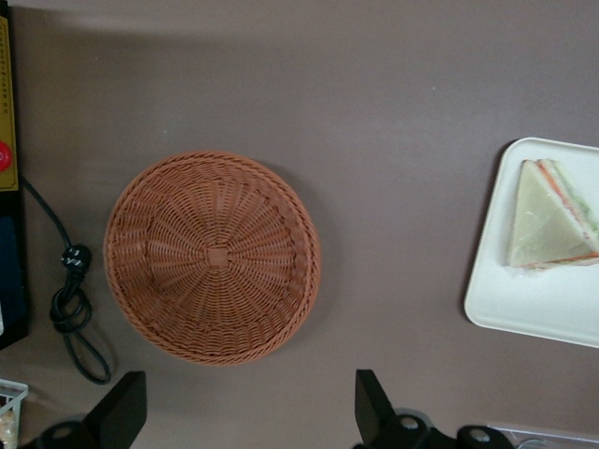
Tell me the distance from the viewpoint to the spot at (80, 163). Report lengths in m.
0.53 meters

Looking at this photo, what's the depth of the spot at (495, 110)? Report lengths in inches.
19 inches

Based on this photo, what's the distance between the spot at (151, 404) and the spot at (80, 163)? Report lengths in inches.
15 inches

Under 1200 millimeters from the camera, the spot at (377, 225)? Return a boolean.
True

